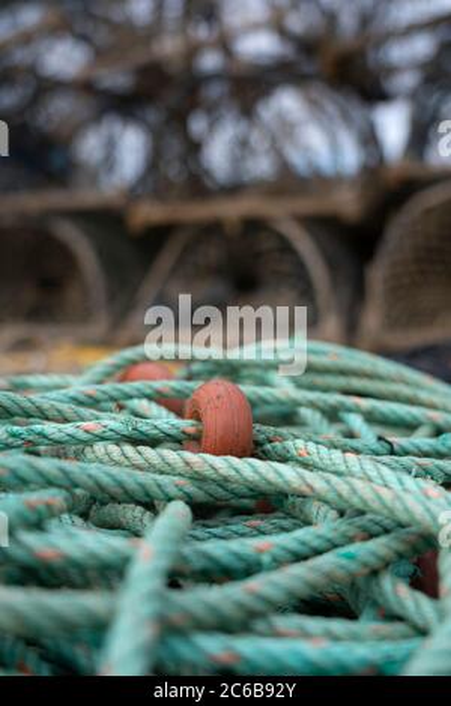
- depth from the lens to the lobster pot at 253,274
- 2.15 meters
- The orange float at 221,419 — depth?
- 0.92 meters
